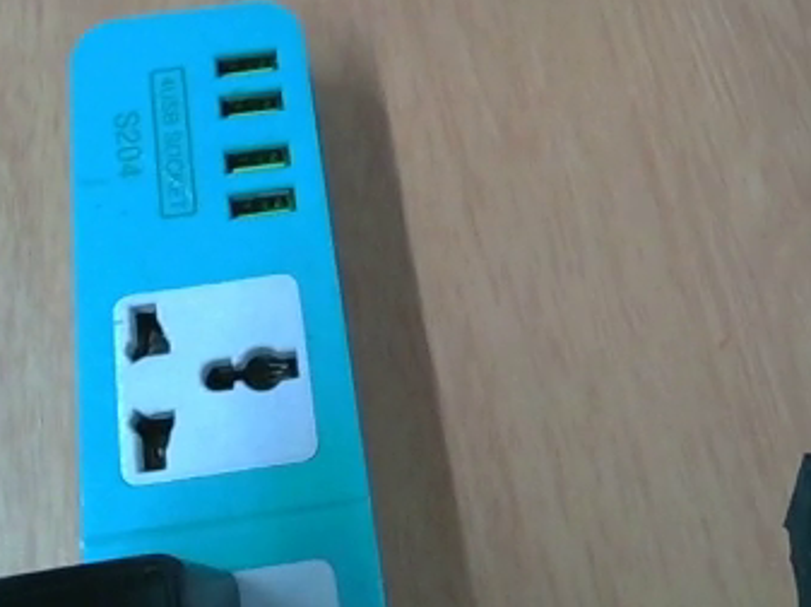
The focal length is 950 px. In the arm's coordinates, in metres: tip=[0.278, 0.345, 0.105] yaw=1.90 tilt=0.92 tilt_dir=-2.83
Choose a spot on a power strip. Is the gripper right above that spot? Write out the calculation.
Power strip: pixel (222, 446)
Going straight down, the gripper lands at: (347, 567)
Offset right in the picture ≈ -0.022 m
Offset up in the picture ≈ 0.020 m
Picture right, in the arm's axes = (cos(yaw), sin(yaw)) = (cos(1.90), sin(1.90)) = (-0.323, 0.946)
Picture up, in the arm's axes = (-sin(yaw), cos(yaw)) = (-0.946, -0.323)
Move = offset right * picture right + offset up * picture up = -0.022 * (-0.323, 0.946) + 0.020 * (-0.946, -0.323) = (-0.012, -0.027) m
Goal = tip + move = (0.278, 0.345) + (-0.012, -0.027) = (0.266, 0.318) m
Length of the move = sqrt((-0.012)^2 + (-0.027)^2) = 0.030 m
Lined up (within 0.02 m)? 0.030 >= 0.02, so no
